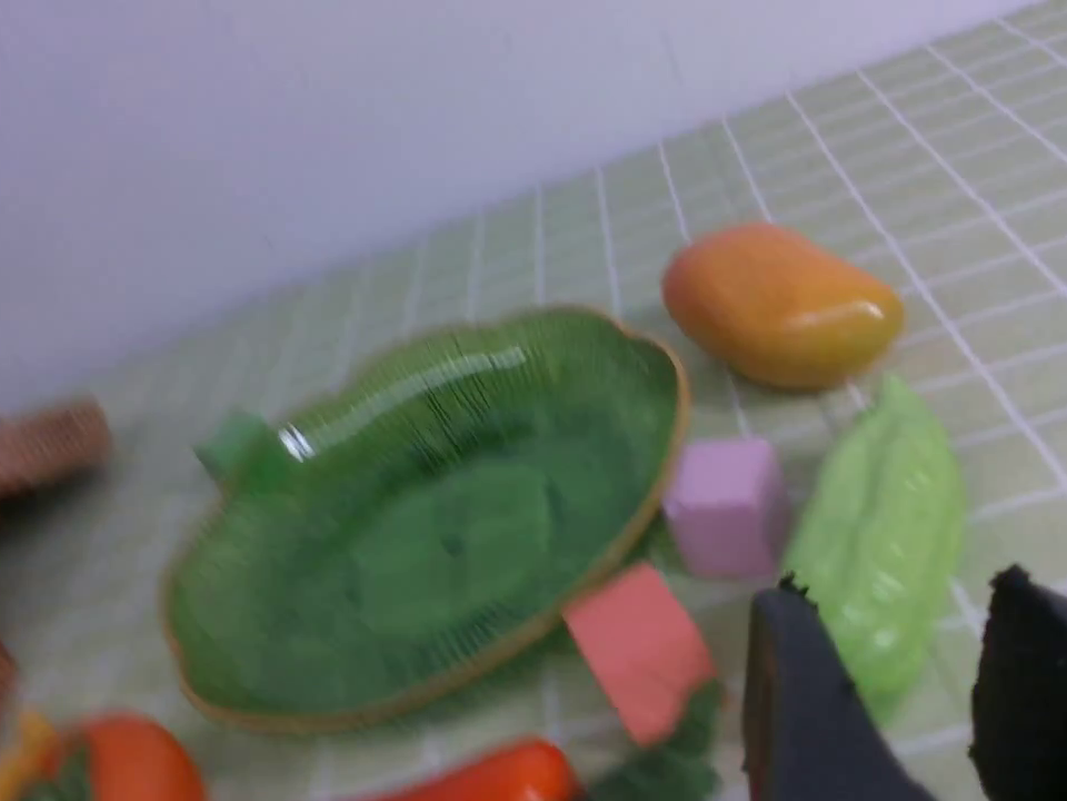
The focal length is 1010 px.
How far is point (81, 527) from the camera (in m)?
0.642
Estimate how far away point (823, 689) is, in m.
0.090
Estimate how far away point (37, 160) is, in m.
0.758
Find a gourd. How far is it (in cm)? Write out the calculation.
Pixel: (883, 534)
Endpoints: (801, 516), (953, 576)
Size in the image = √((953 − 801)² + (576 − 516)²) = 163 px
Physical size ≈ 4.7 cm
Distance = focal length × physical size ÷ size in the image = 1010 × 4.7 ÷ 163 = 29.1 cm
